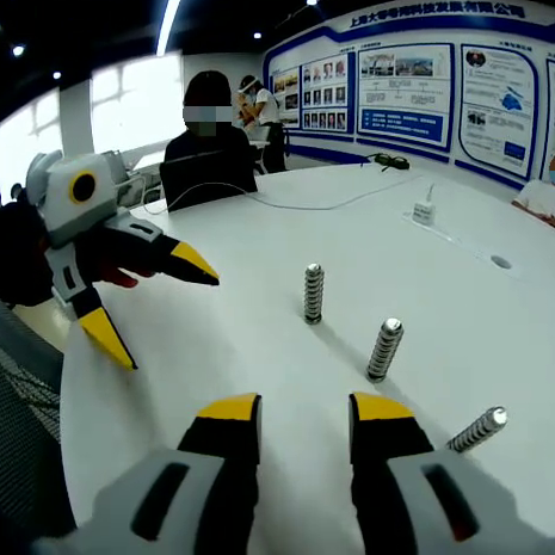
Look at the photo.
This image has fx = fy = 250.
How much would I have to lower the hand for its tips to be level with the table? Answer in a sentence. The tips are 0.045 m up.
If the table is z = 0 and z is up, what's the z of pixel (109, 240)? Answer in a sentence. It's 0.101 m up.
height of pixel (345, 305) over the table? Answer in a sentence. Its height is 0.000 m.
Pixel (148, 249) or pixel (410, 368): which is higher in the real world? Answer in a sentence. It's pixel (148, 249).
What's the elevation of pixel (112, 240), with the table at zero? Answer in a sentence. Its height is 0.101 m.
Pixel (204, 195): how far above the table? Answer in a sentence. Its height is 0.016 m.
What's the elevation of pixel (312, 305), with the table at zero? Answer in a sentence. Its height is 0.019 m.
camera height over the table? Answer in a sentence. The camera is at 0.168 m.
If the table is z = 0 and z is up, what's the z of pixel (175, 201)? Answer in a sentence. Its height is 0.020 m.
